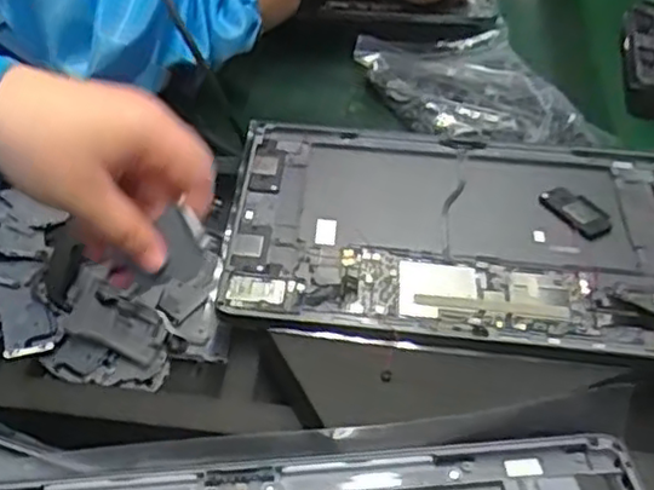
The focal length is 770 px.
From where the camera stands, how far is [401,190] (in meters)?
0.46

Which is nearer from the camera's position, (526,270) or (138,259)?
(138,259)

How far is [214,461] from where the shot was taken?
0.25 meters

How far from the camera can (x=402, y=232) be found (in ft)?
1.39

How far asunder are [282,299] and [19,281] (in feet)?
0.53

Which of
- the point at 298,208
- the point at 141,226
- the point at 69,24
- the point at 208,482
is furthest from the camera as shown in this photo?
the point at 69,24

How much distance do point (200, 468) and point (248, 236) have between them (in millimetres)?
185

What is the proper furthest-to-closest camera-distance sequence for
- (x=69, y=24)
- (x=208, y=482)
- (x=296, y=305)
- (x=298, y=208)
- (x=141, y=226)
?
(x=69, y=24)
(x=298, y=208)
(x=296, y=305)
(x=141, y=226)
(x=208, y=482)

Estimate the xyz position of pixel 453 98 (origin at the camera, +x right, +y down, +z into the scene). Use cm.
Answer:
(9.4, -11.0, 61.5)

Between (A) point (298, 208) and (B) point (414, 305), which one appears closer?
(B) point (414, 305)

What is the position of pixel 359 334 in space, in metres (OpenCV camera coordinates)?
(0.015, 0.043, 0.373)

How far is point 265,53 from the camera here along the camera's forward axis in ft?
2.36

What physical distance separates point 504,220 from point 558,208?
1.28 inches

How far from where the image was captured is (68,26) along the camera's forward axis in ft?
1.80

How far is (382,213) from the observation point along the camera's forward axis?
0.44m

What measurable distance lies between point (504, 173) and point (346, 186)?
0.312 feet

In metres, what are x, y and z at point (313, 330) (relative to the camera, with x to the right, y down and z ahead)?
(-0.007, 0.042, 0.375)

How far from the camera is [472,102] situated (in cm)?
61.2

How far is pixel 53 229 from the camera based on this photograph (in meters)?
0.47

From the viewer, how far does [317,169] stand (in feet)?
1.53

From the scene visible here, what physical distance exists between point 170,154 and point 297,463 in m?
0.15

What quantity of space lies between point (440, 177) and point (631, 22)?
1.215 feet

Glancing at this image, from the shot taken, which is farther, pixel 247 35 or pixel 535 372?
pixel 247 35
